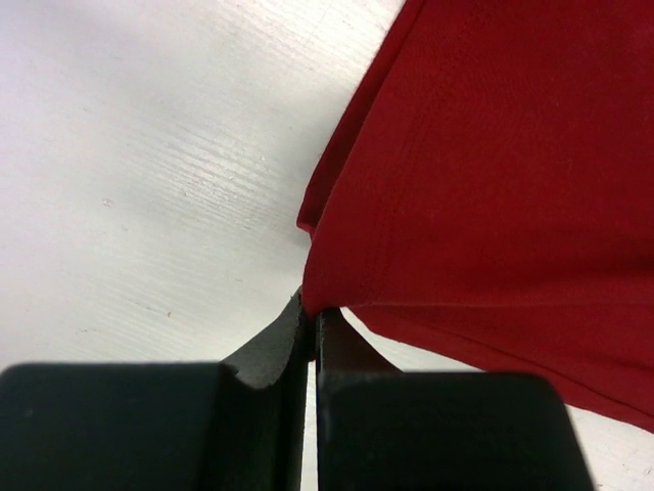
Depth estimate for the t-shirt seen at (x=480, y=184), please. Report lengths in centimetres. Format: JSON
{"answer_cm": 17.9}
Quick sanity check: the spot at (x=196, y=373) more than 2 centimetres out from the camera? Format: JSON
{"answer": true}
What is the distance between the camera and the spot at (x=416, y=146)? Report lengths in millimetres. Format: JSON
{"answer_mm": 171}
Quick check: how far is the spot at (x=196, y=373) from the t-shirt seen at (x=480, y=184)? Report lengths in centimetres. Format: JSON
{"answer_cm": 16.9}
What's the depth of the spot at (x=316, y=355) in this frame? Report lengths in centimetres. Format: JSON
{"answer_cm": 8.7}
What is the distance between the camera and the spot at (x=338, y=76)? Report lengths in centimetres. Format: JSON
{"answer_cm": 16.2}
